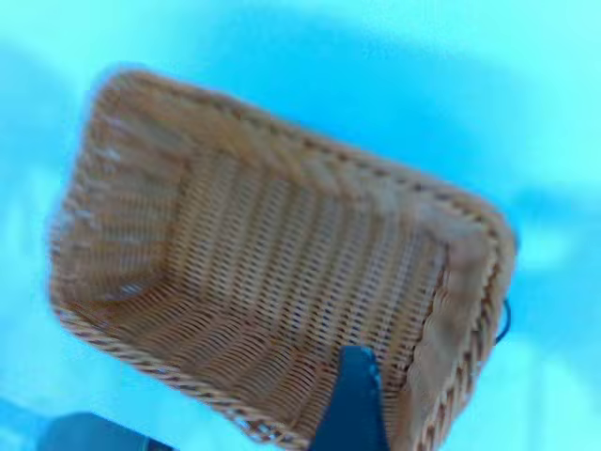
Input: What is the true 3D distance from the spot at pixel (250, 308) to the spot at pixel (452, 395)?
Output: 191 millimeters
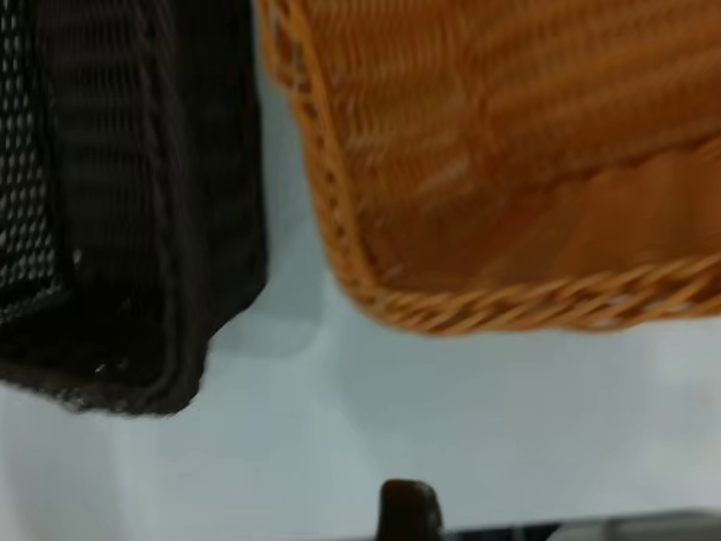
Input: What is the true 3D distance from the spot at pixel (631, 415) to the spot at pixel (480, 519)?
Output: 92 millimeters
